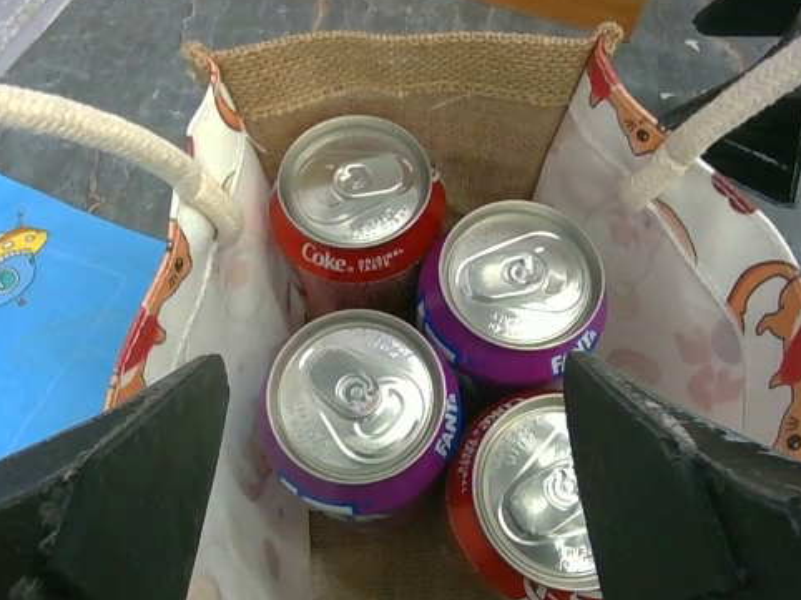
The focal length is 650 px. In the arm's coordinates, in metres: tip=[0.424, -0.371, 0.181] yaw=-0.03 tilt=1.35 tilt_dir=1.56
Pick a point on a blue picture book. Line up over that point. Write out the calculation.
Blue picture book: pixel (2, 295)
Spot straight below the gripper: (402, 421)
Gap right in the image ≈ -0.207 m
Gap up in the image ≈ 0.091 m
Image right, in the arm's axes = (cos(yaw), sin(yaw)) = (cos(-0.03), sin(-0.03)) = (1.000, -0.030)
Image up, in the arm's axes = (-sin(yaw), cos(yaw)) = (0.030, 1.000)
Move = gap right · image right + gap up · image up = -0.207 · (1.000, -0.030) + 0.091 · (0.030, 1.000) = (-0.204, 0.097) m
Goal = tip + move = (0.424, -0.371) + (-0.204, 0.097) = (0.220, -0.274) m
Distance to move = √((-0.204)² + 0.097²) = 0.226 m
Lined up before the move (within 0.02 m)? 0.226 ≥ 0.02, so no
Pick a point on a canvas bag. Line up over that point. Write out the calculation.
Canvas bag: pixel (712, 314)
Spot straight below the gripper: (402, 421)
Gap right in the image ≈ 0.099 m
Gap up in the image ≈ 0.033 m
Image right, in the arm's axes = (cos(yaw), sin(yaw)) = (cos(-0.03), sin(-0.03)) = (1.000, -0.030)
Image up, in the arm's axes = (-sin(yaw), cos(yaw)) = (0.030, 1.000)
Move = gap right · image right + gap up · image up = 0.099 · (1.000, -0.030) + 0.033 · (0.030, 1.000) = (0.100, 0.030) m
Goal = tip + move = (0.424, -0.371) + (0.100, 0.030) = (0.524, -0.341) m
Distance to move = √(0.100² + 0.030²) = 0.104 m
Lined up before the move (within 0.02 m)? 0.104 ≥ 0.02, so no
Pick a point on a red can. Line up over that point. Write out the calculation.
Red can: pixel (361, 198)
Spot straight below the gripper: (402, 421)
Gap right in the image ≈ -0.014 m
Gap up in the image ≈ 0.077 m
Image right, in the arm's axes = (cos(yaw), sin(yaw)) = (cos(-0.03), sin(-0.03)) = (1.000, -0.030)
Image up, in the arm's axes = (-sin(yaw), cos(yaw)) = (0.030, 1.000)
Move = gap right · image right + gap up · image up = -0.014 · (1.000, -0.030) + 0.077 · (0.030, 1.000) = (-0.012, 0.077) m
Goal = tip + move = (0.424, -0.371) + (-0.012, 0.077) = (0.412, -0.294) m
Distance to move = √((-0.012)² + 0.077²) = 0.078 m
Lined up before the move (within 0.02 m)? 0.078 ≥ 0.02, so no
